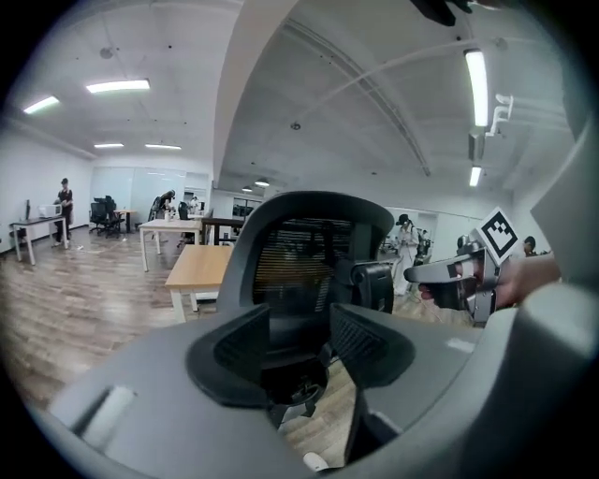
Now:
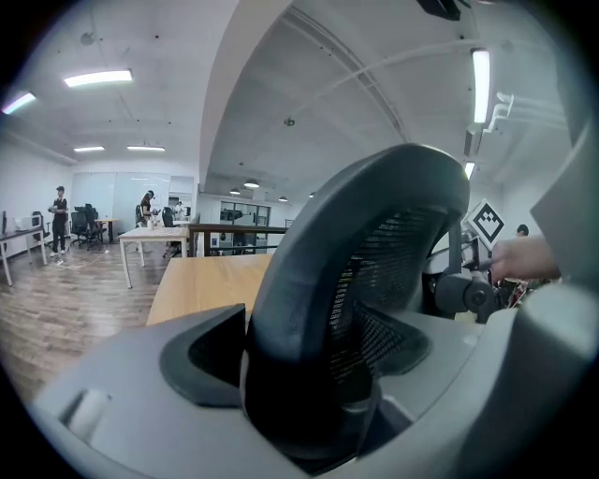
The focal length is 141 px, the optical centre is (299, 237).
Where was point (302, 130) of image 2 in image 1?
[310, 133]
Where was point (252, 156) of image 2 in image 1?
[263, 156]
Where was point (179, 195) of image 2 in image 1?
[194, 191]
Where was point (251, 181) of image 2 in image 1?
[261, 180]
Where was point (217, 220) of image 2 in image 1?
[230, 215]
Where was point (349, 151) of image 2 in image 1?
[357, 152]
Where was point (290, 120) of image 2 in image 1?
[296, 124]
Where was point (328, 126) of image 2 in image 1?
[334, 129]
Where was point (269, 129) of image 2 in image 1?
[278, 132]
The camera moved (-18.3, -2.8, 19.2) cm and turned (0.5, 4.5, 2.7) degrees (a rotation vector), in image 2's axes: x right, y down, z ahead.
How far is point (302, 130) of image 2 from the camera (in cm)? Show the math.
In image 1: (310, 133)
Lens distortion: too large to triangulate
Estimated depth ≈ 312.9 cm
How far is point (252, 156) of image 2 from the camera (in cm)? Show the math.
In image 1: (263, 156)
Lens distortion: too large to triangulate
Estimated depth ≈ 449.6 cm
